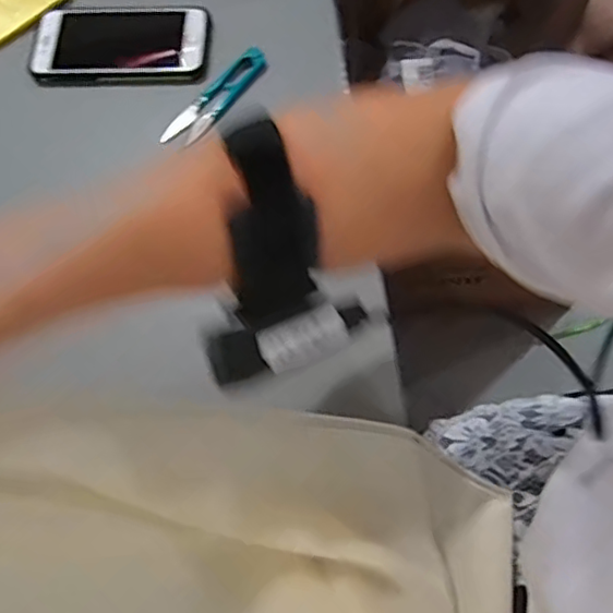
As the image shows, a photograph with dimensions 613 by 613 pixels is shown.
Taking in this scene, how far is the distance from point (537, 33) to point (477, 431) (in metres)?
0.652

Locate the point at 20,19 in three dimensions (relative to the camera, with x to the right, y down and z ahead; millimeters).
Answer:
(-234, -238, 541)

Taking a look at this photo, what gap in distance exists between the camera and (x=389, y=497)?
0.403 meters

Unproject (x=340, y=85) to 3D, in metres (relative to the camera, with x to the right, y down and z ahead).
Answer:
(0.028, -0.176, 0.503)

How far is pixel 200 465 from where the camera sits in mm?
359

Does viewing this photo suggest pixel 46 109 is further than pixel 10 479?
Yes

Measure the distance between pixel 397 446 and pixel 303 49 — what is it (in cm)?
32.4

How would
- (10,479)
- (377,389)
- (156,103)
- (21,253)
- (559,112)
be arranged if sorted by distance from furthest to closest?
(156,103)
(377,389)
(10,479)
(21,253)
(559,112)

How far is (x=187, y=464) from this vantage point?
35.6 centimetres

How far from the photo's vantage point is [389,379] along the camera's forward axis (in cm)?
44.1

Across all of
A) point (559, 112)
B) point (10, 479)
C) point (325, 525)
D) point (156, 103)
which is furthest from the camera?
point (156, 103)

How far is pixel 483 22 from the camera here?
91.2 centimetres

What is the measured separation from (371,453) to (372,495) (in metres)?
0.024

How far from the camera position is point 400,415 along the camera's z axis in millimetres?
440

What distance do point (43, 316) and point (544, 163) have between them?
18.9 centimetres

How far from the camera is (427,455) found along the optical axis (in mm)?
425

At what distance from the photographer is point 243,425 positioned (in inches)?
14.64

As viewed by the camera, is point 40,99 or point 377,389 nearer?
point 377,389

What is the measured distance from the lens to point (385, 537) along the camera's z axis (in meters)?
0.394

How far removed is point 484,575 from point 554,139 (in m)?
0.288

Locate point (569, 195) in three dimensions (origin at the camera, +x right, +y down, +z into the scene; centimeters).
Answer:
(9.3, -3.9, 22.0)

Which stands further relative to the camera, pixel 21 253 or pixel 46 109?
pixel 46 109

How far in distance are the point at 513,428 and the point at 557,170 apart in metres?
0.325
